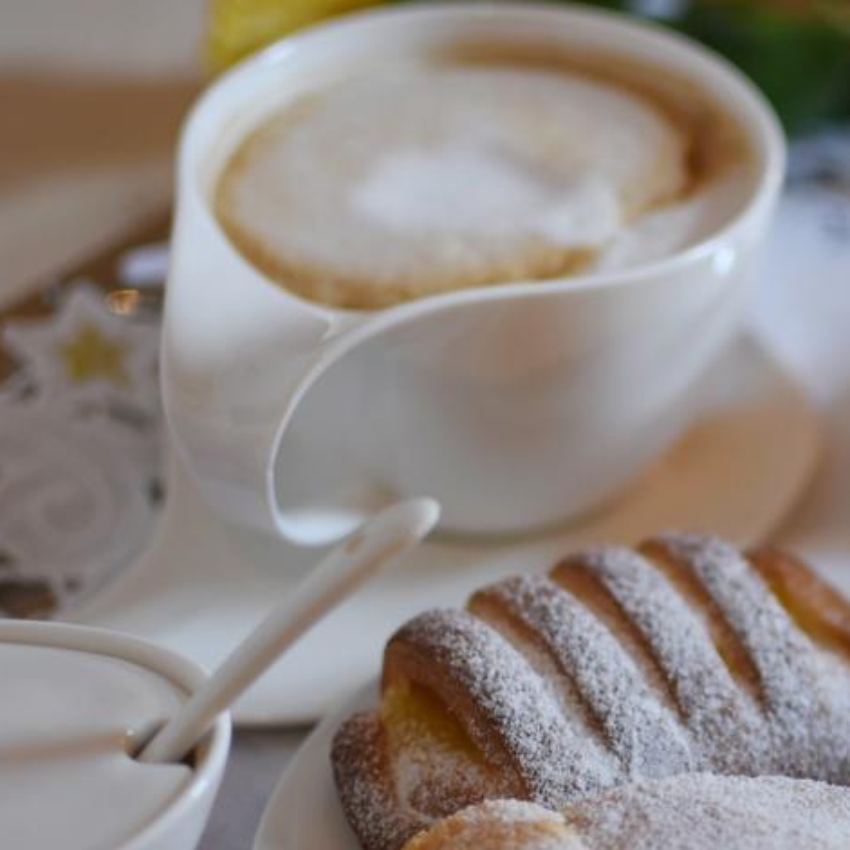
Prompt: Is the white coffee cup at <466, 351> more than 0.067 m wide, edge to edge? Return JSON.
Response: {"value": true}

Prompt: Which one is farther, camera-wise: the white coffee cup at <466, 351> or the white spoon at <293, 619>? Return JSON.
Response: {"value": "white coffee cup"}

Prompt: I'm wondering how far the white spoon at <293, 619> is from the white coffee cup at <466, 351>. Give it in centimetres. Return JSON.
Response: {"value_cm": 8.3}

